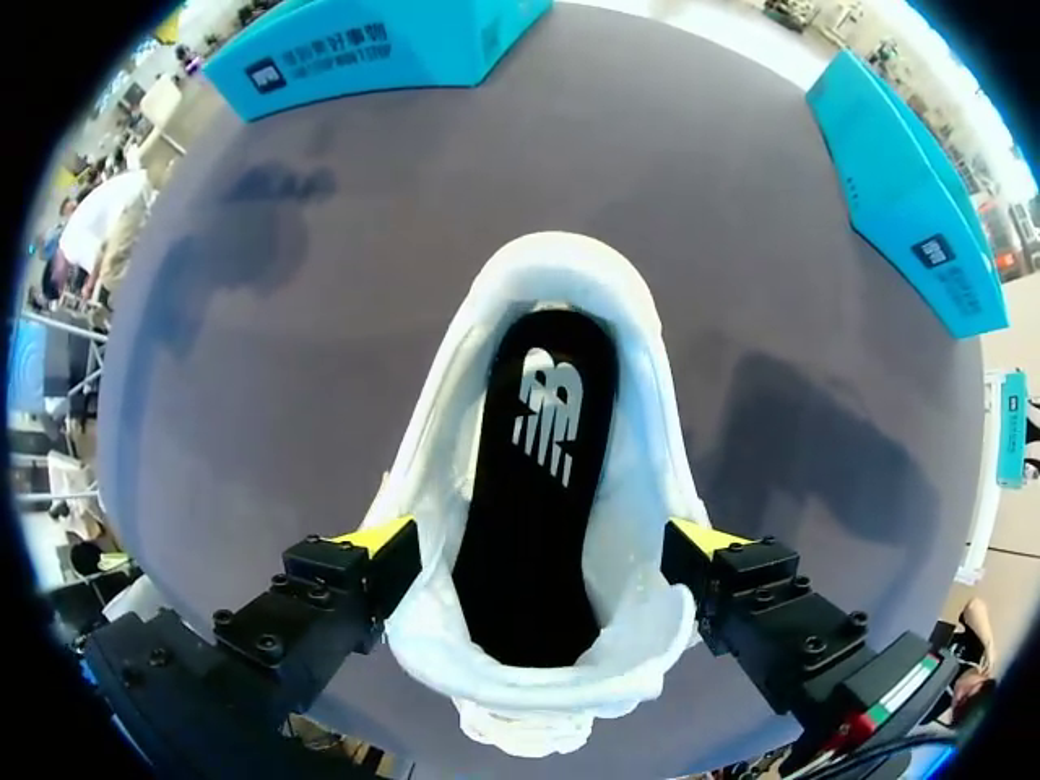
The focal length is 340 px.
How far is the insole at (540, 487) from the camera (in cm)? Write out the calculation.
Actual span ≈ 5.4 cm
Edges: (475, 483), (594, 492)
Span in pixels = sqrt((594 - 475)^2 + (492 - 483)^2) = 119 px
Depth = focal length * actual span / span in pixels = 340 * 5.4 / 119 = 15.4 cm
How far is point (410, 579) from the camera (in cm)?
9.1
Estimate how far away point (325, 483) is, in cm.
18.8
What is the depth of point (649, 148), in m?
0.212
